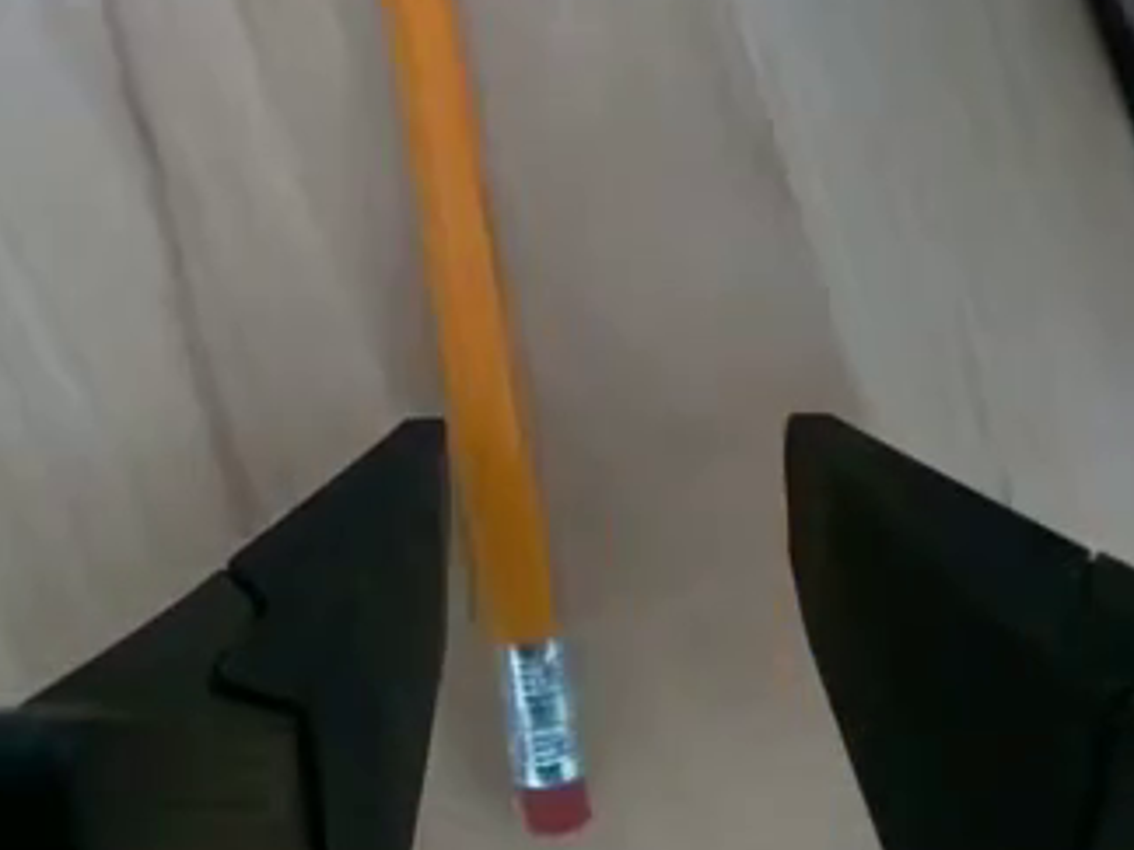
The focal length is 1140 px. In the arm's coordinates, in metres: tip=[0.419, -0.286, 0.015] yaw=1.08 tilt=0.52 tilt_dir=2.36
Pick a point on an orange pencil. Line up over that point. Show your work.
Orange pencil: pixel (439, 215)
Going straight down, the gripper lands at: (579, 452)
Offset right in the image ≈ -0.015 m
Offset up in the image ≈ 0.025 m
Image right, in the arm's axes = (cos(yaw), sin(yaw)) = (cos(1.08), sin(1.08)) = (0.471, 0.882)
Image up, in the arm's axes = (-sin(yaw), cos(yaw)) = (-0.882, 0.471)
Move = offset right · image right + offset up · image up = -0.015 · (0.471, 0.882) + 0.025 · (-0.882, 0.471) = (-0.029, -0.001) m
Target = tip + move = (0.419, -0.286) + (-0.029, -0.001) = (0.390, -0.287) m
Length of the move = √((-0.029)² + (-0.001)²) = 0.029 m
Lined up to begin with (within 0.02 m)? 0.029 ≥ 0.02, so no
